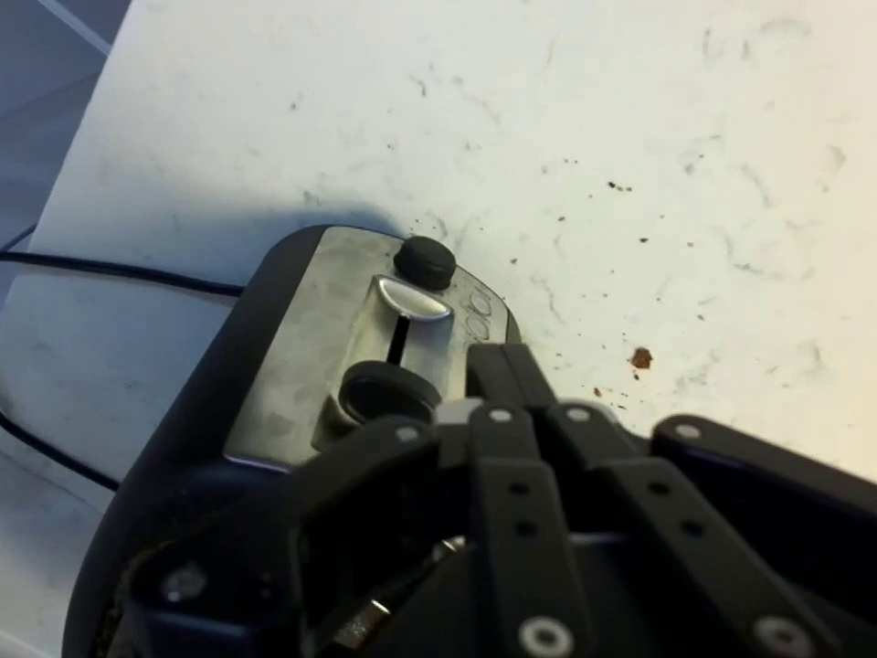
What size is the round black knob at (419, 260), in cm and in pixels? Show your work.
Real size ≈ 2.7 cm
Endpoints: (399, 252), (453, 274)
Apparent size = √((453 - 399)² + (274 - 252)²) = 58 px
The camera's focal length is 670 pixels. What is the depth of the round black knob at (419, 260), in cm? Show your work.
Depth = focal length · real size / apparent size = 670 · 2.7 / 58 = 31.2 cm
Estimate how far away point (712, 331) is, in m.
0.353
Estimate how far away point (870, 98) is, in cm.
28.2
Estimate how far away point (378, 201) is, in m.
0.344
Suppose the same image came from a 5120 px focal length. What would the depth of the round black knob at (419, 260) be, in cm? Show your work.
Depth = focal length · real size / apparent size = 5120 · 2.7 / 58 = 238.3 cm
